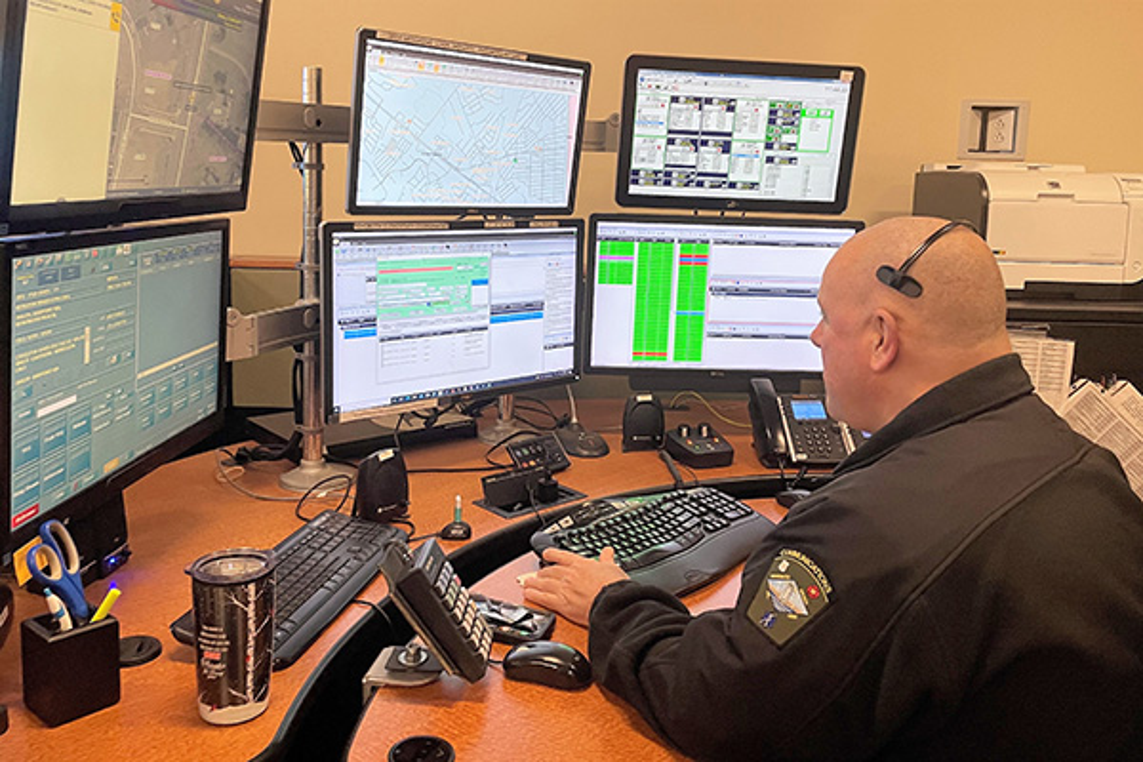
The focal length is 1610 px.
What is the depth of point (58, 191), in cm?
216.3
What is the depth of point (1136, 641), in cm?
189.5
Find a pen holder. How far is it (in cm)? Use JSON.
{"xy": [69, 669], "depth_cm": 195.0}
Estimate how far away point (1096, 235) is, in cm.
307.2
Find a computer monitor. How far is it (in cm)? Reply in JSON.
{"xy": [707, 300], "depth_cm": 303.5}
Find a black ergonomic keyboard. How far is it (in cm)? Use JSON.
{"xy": [663, 536], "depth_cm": 244.7}
